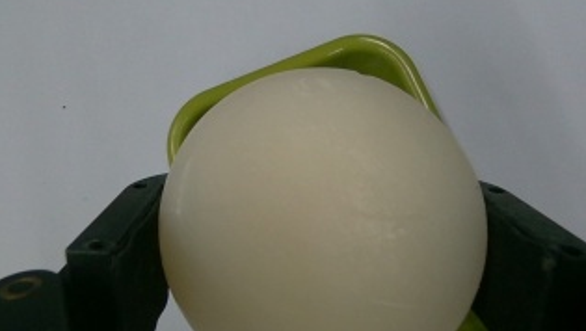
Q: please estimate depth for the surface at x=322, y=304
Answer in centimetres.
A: 6.9 cm
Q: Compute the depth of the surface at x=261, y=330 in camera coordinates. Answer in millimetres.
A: 71 mm
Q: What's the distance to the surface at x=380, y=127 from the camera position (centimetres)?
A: 7.4 cm
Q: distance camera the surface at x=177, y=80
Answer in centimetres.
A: 18.6 cm
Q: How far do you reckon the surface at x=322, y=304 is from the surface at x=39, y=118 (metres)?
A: 0.178 m
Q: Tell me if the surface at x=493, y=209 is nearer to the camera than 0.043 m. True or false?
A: false
